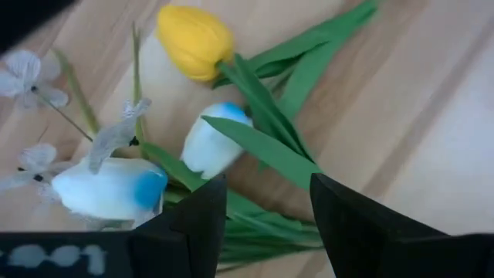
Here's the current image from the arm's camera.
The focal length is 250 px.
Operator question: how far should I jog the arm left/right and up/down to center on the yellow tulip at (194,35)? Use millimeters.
38 left, 63 up
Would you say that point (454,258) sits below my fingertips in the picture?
Yes.
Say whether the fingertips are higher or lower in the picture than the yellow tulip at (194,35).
Lower.
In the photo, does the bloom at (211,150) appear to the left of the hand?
Yes.
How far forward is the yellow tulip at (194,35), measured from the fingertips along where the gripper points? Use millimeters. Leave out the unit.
42
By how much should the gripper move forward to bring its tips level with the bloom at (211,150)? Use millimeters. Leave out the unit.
23
